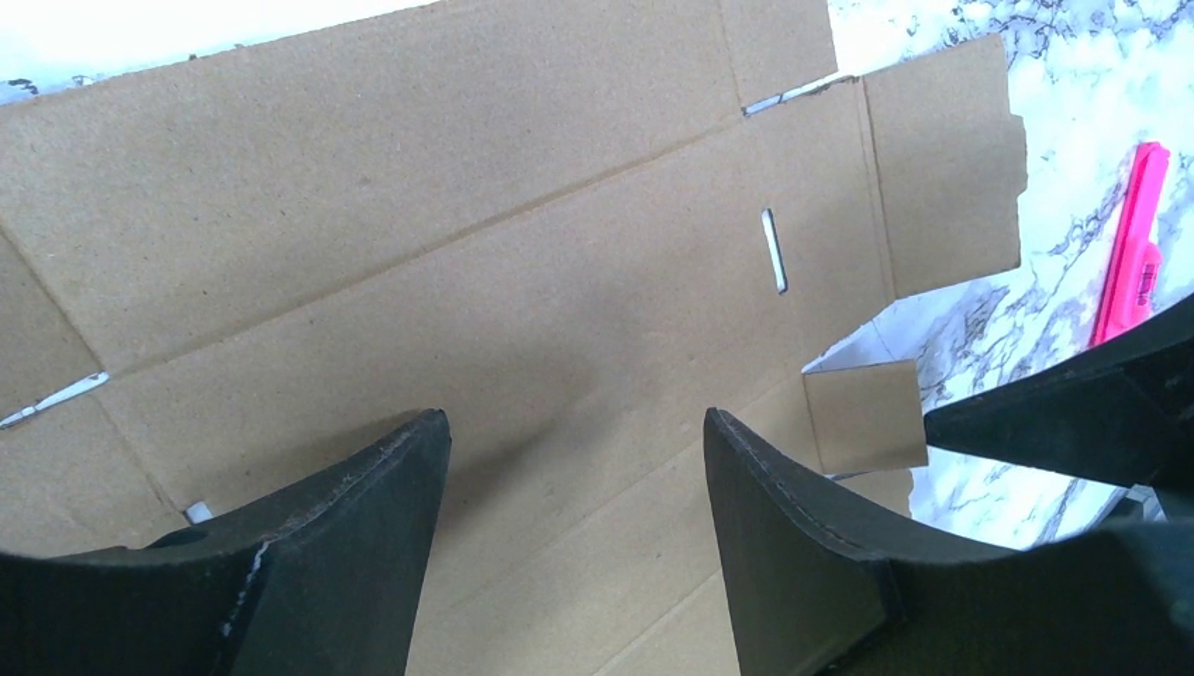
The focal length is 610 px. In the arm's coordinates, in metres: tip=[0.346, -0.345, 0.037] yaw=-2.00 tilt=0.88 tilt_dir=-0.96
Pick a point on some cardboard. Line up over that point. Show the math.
Cardboard: pixel (400, 211)
Where the gripper would land: (536, 405)
Error right in the image ≈ -0.035 m
Error up in the image ≈ 0.050 m
Image right, in the arm's axes = (cos(yaw), sin(yaw)) = (cos(-2.00), sin(-2.00)) = (-0.416, -0.909)
Image up, in the arm's axes = (-sin(yaw), cos(yaw)) = (0.909, -0.416)
Move = error right * image right + error up * image up = -0.035 * (-0.416, -0.909) + 0.050 * (0.909, -0.416) = (0.060, 0.011) m
Target = tip + move = (0.346, -0.345) + (0.060, 0.011) = (0.406, -0.334) m
Length of the move = sqrt(0.060^2 + 0.011^2) = 0.061 m
Lined up to begin with (within 0.02 m)? 0.061 >= 0.02, so no
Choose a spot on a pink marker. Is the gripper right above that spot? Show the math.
Pink marker: pixel (1125, 306)
Where the gripper would land: (536, 405)
Error right in the image ≈ 0.363 m
Error up in the image ≈ 0.012 m
Image right, in the arm's axes = (cos(yaw), sin(yaw)) = (cos(-2.00), sin(-2.00)) = (-0.416, -0.909)
Image up, in the arm's axes = (-sin(yaw), cos(yaw)) = (0.909, -0.416)
Move = error right * image right + error up * image up = 0.363 * (-0.416, -0.909) + 0.012 * (0.909, -0.416) = (-0.140, -0.335) m
Target = tip + move = (0.346, -0.345) + (-0.140, -0.335) = (0.206, -0.680) m
Length of the move = sqrt((-0.140)^2 + (-0.335)^2) = 0.363 m
Lined up (within 0.02 m)? 0.363 >= 0.02, so no
